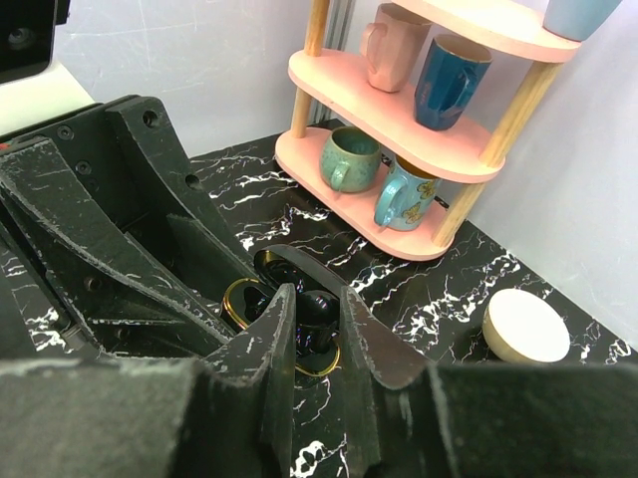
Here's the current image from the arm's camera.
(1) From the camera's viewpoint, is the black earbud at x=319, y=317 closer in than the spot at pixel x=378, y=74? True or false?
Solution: True.
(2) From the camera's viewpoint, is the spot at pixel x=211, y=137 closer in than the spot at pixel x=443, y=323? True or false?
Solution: False.
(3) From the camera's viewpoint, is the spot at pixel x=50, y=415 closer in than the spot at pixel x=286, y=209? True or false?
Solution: True.
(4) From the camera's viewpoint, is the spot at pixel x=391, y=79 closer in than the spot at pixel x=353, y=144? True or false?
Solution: True.
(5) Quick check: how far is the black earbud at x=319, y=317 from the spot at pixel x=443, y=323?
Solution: 48.1 cm.
